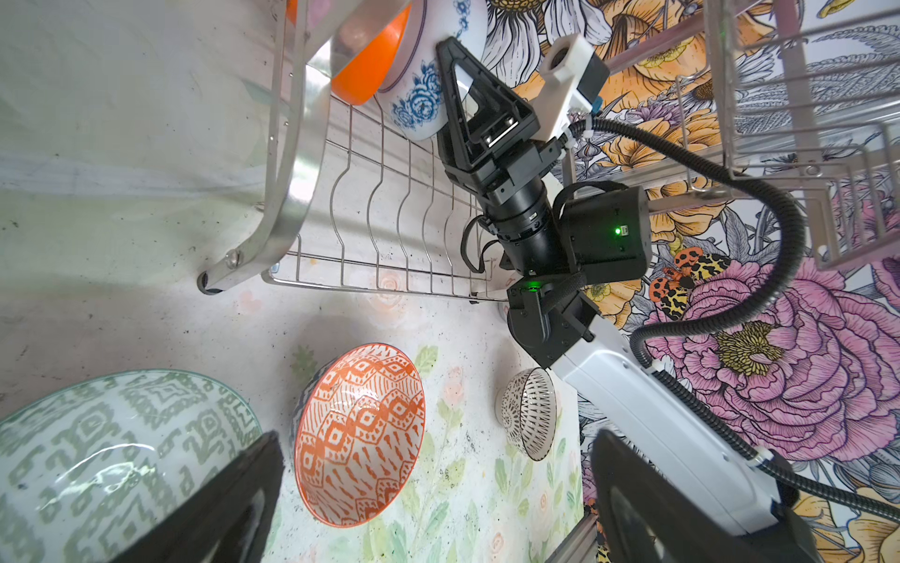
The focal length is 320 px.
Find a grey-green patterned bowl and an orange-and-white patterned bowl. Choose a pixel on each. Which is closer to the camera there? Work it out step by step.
Grey-green patterned bowl: pixel (114, 448), depth ~ 17.0 cm
Orange-and-white patterned bowl: pixel (361, 409), depth ~ 28.5 cm
Depths: 17.0 < 28.5
Closer: grey-green patterned bowl
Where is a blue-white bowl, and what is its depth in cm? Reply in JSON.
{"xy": [410, 96], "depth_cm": 24.2}
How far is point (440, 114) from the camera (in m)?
0.249
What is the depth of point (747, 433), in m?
0.593
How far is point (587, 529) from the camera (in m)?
0.679
